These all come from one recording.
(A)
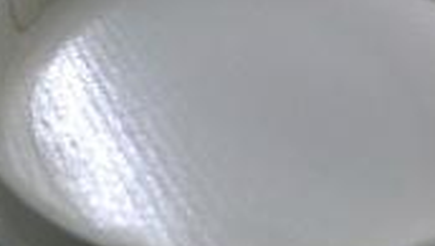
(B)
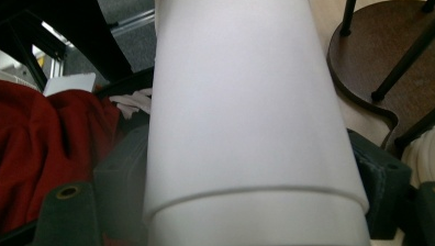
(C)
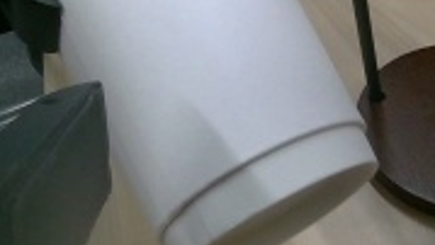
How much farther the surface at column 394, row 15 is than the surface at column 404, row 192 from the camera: 94 mm.
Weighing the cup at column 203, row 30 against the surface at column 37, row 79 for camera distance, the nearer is the cup at column 203, row 30.
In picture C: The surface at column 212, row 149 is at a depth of 121 mm.
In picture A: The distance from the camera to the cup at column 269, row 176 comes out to 65 mm.
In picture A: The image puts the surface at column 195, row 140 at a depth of 69 mm.
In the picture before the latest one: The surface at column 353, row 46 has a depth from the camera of 197 mm.
